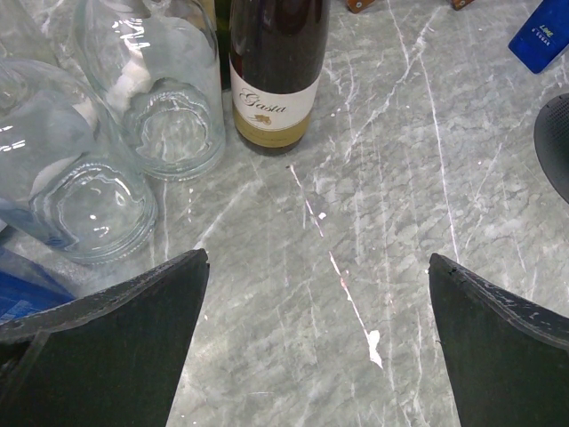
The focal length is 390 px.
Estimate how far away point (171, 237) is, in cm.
34.6
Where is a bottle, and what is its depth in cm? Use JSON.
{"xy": [277, 27], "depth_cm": 25.1}
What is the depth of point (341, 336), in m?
0.346
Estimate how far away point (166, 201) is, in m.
0.358
